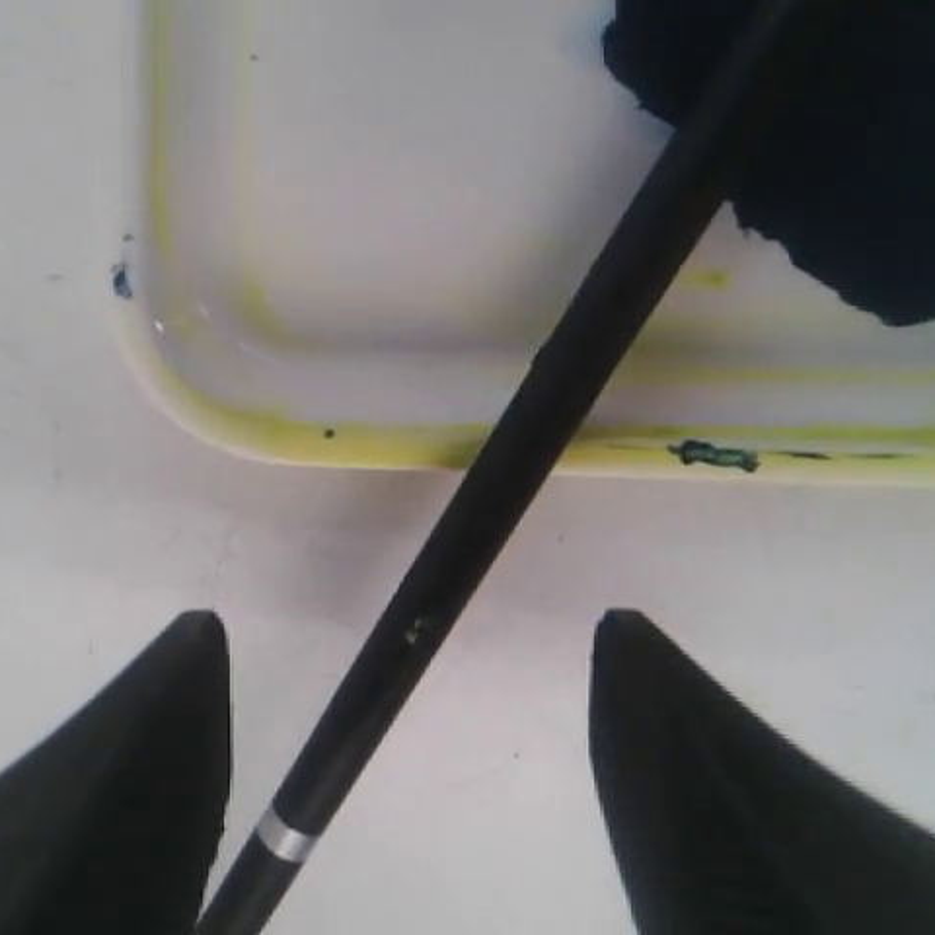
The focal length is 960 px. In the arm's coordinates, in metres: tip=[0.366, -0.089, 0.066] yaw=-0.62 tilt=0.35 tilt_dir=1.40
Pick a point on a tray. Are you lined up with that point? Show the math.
Tray: at (392, 184)
Where the gripper would land: (440, 615)
Offset right in the image ≈ -0.010 m
Offset up in the image ≈ 0.070 m
Image right, in the arm's axes = (cos(yaw), sin(yaw)) = (cos(-0.62), sin(-0.62)) = (0.814, -0.581)
Image up, in the arm's axes = (-sin(yaw), cos(yaw)) = (0.581, 0.814)
Move = offset right × image right + offset up × image up = -0.010 × (0.814, -0.581) + 0.070 × (0.581, 0.814) = (0.033, 0.063) m
Goal = tip + move = (0.366, -0.089) + (0.033, 0.063) = (0.399, -0.026) m
Length of the move = √(0.033² + 0.063²) = 0.071 m
Lined up (within 0.02 m)? 0.071 ≥ 0.02, so no
